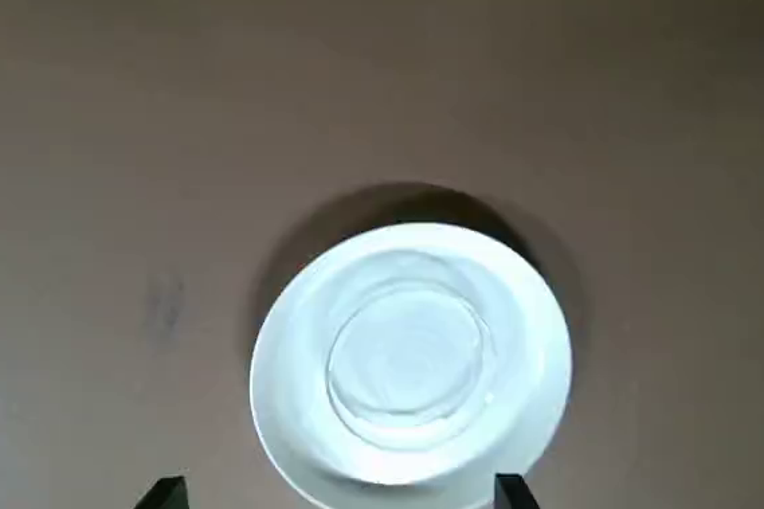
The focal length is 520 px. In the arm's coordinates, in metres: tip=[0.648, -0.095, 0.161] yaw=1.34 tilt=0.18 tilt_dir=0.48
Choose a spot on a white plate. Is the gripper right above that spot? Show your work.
White plate: pixel (412, 368)
Where the gripper would land: (329, 331)
Offset right in the picture ≈ 0.048 m
Offset up in the picture ≈ -0.027 m
Picture right, in the arm's axes = (cos(yaw), sin(yaw)) = (cos(1.34), sin(1.34)) = (0.229, 0.973)
Picture up, in the arm's axes = (-sin(yaw), cos(yaw)) = (-0.973, 0.229)
Move = offset right × picture right + offset up × picture up = 0.048 × (0.229, 0.973) + (-0.027) × (-0.973, 0.229) = (0.037, 0.041) m
Target = tip + move = (0.648, -0.095) + (0.037, 0.041) = (0.685, -0.054) m
Distance to move = √(0.037² + 0.041²) = 0.055 m
Lined up (within 0.02 m)? 0.055 ≥ 0.02, so no
